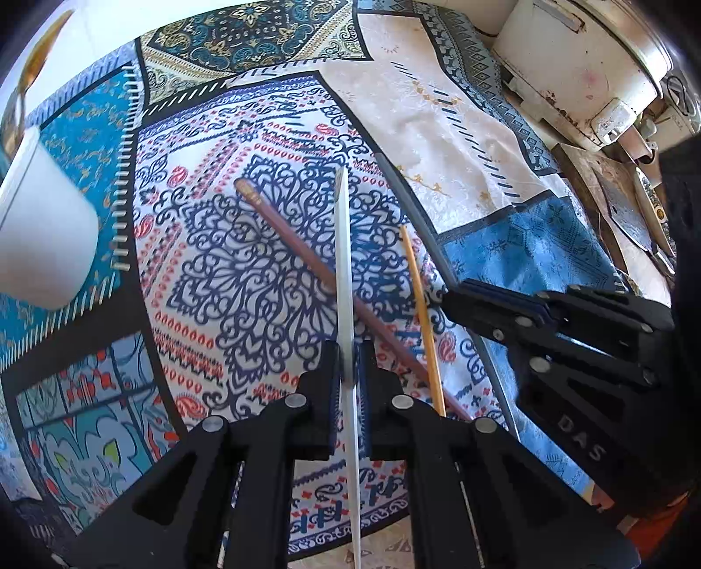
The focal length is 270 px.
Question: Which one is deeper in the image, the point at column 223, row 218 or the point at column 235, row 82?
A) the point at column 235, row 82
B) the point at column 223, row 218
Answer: A) the point at column 235, row 82

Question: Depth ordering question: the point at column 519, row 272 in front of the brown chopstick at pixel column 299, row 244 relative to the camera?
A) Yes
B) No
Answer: B) No

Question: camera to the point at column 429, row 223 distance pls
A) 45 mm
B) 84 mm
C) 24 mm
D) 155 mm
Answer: D) 155 mm

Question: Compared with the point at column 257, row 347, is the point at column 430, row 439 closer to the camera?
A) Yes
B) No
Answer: A) Yes

